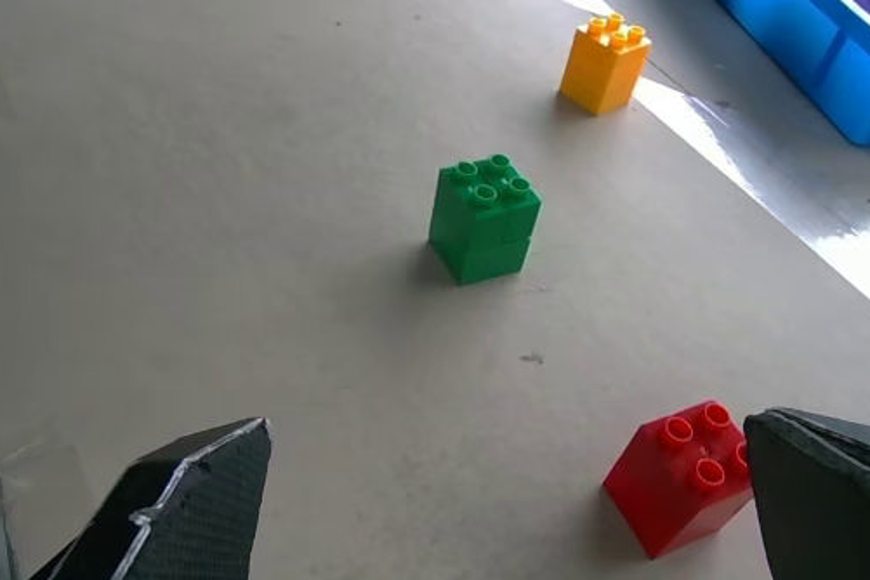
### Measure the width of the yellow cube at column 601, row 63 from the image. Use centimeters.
approx. 4.1 centimeters

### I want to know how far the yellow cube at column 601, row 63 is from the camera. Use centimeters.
approx. 34.5 centimeters

